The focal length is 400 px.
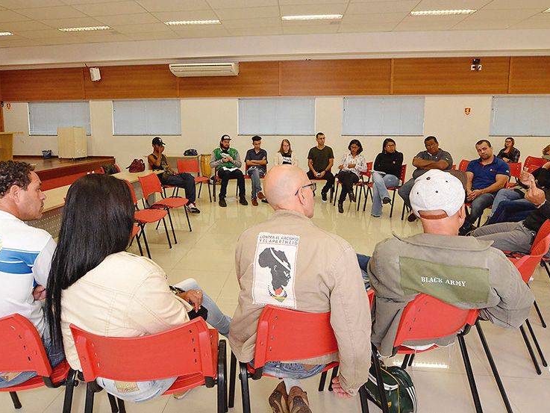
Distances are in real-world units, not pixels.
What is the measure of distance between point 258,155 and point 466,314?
6.40 metres

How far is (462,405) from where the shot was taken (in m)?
2.00

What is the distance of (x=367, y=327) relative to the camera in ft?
4.76

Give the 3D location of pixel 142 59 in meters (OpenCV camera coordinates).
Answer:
(-3.01, -3.35, 9.14)

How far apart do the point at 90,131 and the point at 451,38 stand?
8.49 m

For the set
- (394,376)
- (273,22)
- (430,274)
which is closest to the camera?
(430,274)

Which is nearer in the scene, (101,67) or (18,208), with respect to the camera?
(18,208)

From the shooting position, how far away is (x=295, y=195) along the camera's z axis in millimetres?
1644

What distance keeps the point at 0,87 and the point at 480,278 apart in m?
12.0

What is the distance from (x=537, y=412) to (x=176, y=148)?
8.86 m

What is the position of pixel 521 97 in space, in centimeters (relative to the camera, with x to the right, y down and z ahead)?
(525, -232, 868)

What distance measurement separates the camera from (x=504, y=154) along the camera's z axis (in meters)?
8.13

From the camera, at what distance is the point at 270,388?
212cm

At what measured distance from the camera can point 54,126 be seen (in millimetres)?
10182

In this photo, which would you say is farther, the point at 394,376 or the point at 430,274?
the point at 394,376

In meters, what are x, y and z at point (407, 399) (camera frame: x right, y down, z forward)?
(0.62, 0.90, 1.90)

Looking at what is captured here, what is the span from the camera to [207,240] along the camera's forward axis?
15.7 ft

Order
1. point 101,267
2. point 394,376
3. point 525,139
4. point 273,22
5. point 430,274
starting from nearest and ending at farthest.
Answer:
point 101,267
point 430,274
point 394,376
point 273,22
point 525,139

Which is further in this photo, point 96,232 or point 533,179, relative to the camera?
point 533,179

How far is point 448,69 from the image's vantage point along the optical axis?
28.4ft

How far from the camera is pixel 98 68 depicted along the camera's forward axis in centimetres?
952

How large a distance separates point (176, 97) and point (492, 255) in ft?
29.3

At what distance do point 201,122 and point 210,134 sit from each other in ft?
1.14
